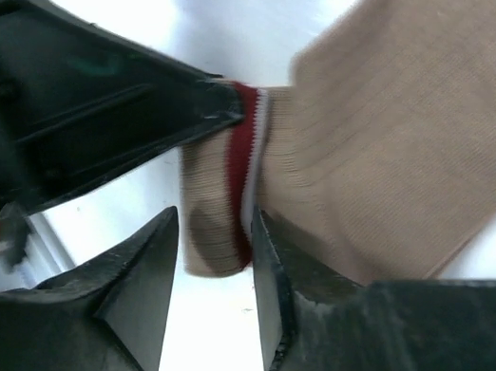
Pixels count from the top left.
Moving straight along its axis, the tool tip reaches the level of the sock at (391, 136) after 0.8 centimetres.
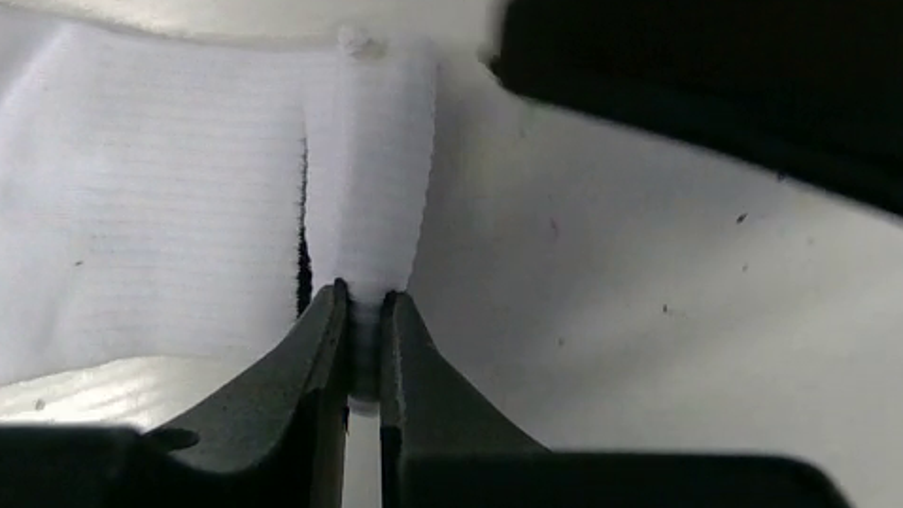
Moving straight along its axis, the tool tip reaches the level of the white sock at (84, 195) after 2.7 centimetres.
